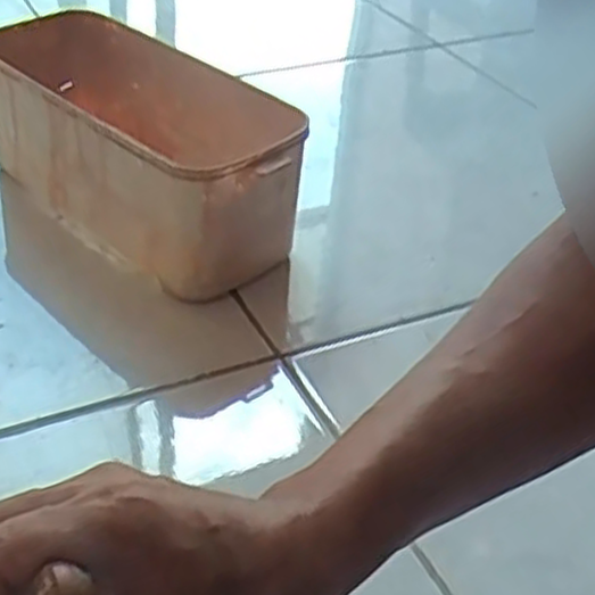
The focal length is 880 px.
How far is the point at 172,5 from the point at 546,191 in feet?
5.741

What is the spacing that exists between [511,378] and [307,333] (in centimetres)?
24.1

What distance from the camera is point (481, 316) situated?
0.391 metres

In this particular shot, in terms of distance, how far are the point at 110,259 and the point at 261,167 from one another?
155mm

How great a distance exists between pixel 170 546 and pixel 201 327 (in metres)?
0.318

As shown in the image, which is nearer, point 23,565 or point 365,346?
point 23,565

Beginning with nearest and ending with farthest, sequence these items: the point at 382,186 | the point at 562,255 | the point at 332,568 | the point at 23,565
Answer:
the point at 23,565 < the point at 332,568 < the point at 562,255 < the point at 382,186

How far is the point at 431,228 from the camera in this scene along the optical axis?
0.703 m

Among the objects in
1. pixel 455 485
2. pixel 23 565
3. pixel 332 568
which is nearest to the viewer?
pixel 23 565

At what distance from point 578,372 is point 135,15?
2.007 metres

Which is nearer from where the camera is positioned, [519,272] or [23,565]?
[23,565]

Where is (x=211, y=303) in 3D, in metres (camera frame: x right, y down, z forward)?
(-0.060, 0.004, 0.607)

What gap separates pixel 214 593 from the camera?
0.288 metres

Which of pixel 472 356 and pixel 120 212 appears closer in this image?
pixel 472 356

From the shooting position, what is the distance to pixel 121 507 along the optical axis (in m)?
0.282

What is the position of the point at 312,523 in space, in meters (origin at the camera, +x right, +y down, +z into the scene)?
(0.005, 0.081, 0.320)

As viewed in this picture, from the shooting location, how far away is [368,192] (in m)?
0.739

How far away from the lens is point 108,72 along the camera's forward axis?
0.745 m

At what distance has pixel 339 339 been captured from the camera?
594 mm

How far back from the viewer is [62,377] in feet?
1.779

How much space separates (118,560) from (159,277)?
349 mm

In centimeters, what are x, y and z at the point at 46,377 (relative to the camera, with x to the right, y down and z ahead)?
(-15.7, 5.0, 54.0)

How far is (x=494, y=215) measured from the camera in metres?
0.721
